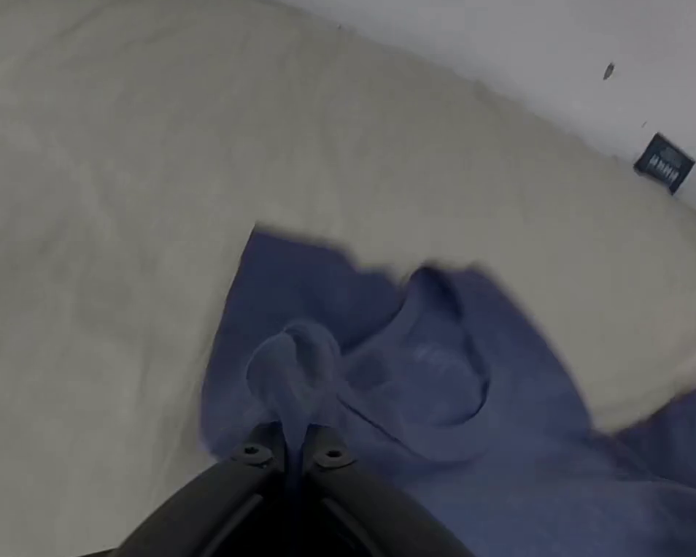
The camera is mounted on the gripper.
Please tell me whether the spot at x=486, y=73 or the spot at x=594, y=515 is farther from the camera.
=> the spot at x=486, y=73
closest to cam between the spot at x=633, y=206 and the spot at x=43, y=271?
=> I'd say the spot at x=43, y=271.
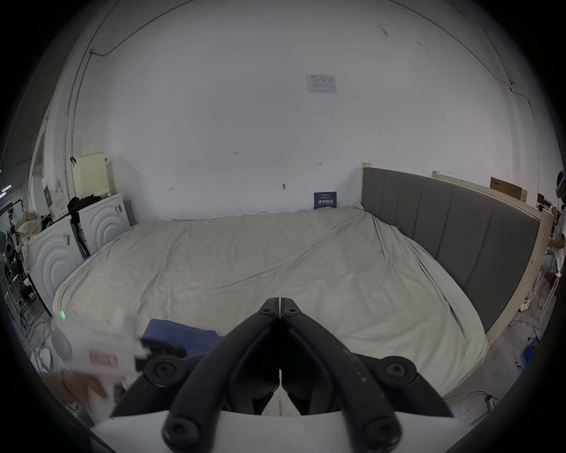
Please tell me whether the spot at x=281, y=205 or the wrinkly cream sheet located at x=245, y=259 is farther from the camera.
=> the spot at x=281, y=205
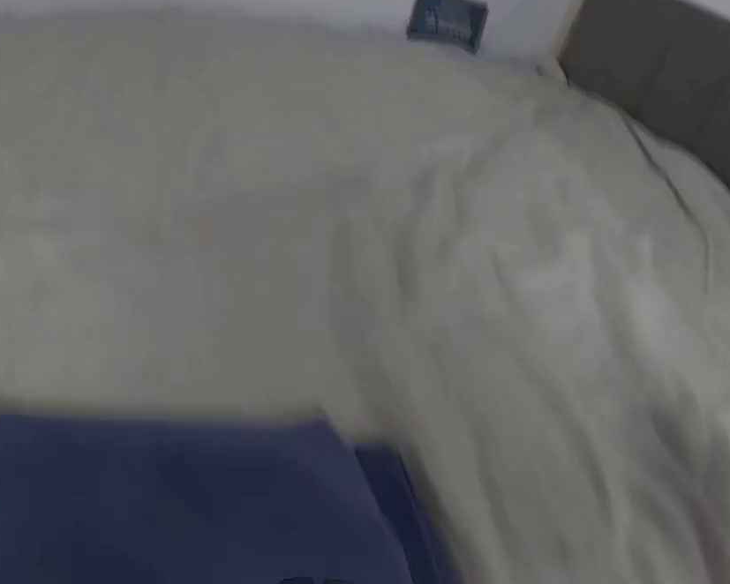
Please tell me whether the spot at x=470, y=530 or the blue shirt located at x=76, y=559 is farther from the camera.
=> the spot at x=470, y=530
